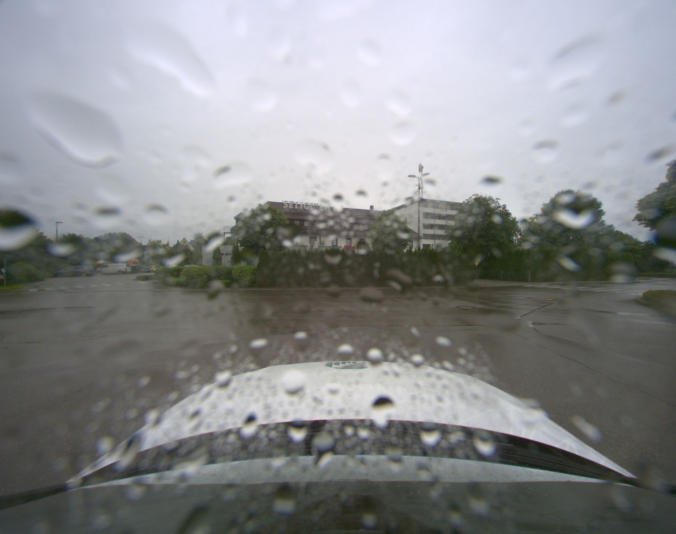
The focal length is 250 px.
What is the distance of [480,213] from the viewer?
2386 centimetres

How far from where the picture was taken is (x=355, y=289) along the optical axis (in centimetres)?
1976

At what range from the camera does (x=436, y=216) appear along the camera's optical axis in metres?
71.5

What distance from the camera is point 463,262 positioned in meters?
20.0

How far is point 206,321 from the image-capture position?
290 inches

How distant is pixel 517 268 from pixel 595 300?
12.5 meters

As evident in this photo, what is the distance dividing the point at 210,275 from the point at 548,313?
20.9 metres

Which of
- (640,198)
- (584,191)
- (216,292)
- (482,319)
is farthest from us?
(584,191)

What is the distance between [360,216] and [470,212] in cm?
2570

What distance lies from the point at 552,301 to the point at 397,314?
7.94 meters

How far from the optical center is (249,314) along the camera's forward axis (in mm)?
8698

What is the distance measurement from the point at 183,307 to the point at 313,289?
915 cm

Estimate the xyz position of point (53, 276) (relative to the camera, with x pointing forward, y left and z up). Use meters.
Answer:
(36.11, 41.30, -1.50)

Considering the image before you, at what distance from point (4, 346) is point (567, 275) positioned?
3269 cm

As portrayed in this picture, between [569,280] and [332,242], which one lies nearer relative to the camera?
[569,280]

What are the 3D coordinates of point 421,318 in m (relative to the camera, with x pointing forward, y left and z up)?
(7.62, -2.36, -1.58)

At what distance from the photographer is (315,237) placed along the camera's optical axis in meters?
42.3

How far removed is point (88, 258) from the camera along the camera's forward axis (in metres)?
42.5

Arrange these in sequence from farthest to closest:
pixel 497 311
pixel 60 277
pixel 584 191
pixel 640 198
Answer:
pixel 60 277 → pixel 584 191 → pixel 640 198 → pixel 497 311

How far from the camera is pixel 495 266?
24.5m

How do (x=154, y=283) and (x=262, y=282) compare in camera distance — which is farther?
(x=154, y=283)

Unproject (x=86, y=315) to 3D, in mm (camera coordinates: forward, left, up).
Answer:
(8915, 9046, -1756)

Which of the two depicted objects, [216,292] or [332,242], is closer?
[216,292]
